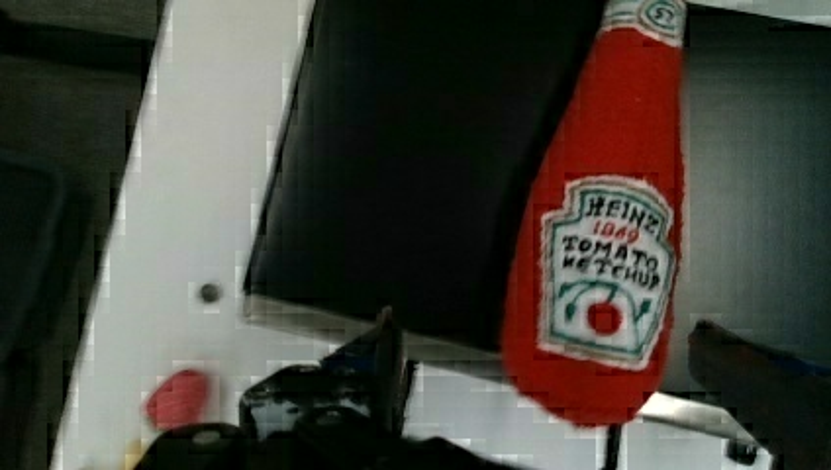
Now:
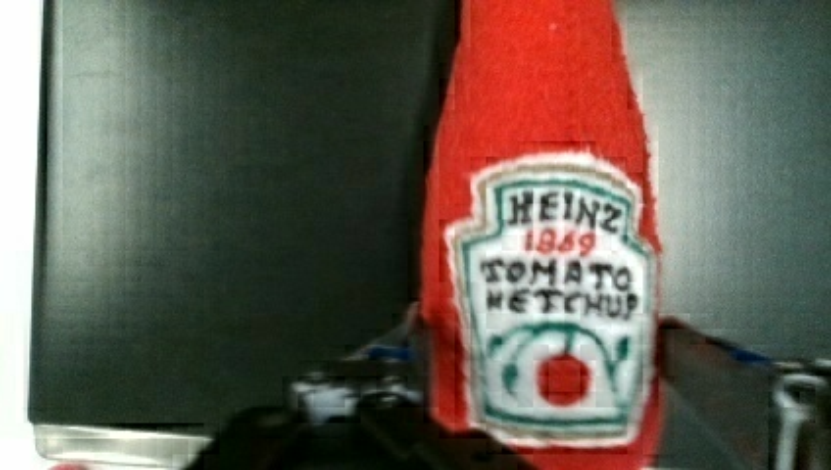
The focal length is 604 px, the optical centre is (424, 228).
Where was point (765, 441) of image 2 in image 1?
on the gripper
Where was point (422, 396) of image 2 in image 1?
on the gripper
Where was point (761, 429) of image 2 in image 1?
on the gripper
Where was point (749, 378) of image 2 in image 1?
on the gripper
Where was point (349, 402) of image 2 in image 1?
on the gripper
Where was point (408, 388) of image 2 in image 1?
on the gripper
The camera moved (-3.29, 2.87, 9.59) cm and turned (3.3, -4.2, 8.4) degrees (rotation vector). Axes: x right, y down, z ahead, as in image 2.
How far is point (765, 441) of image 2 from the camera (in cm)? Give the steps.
Same point in image 1: it moves with the camera, so can't triangulate
Depth: about 10.8 cm
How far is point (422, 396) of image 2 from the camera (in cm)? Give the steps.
Same point in image 1: it moves with the camera, so can't triangulate
Depth: about 11.1 cm
